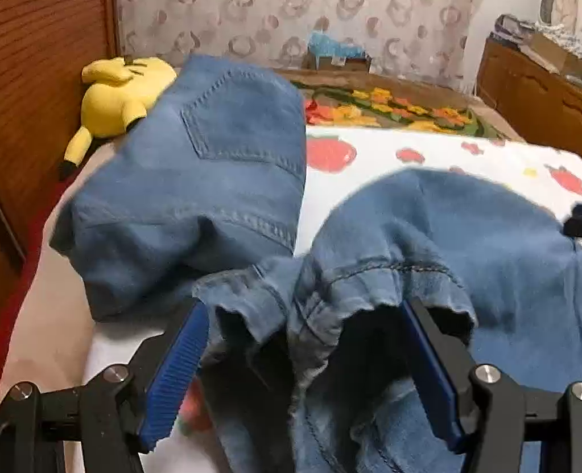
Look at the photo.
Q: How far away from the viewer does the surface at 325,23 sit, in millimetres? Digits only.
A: 1788
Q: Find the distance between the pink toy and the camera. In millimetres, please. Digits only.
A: not in view
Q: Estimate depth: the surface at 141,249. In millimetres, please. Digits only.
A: 184
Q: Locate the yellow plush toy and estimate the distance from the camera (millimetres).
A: 118,93, 752 mm
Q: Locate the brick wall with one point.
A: not in the image
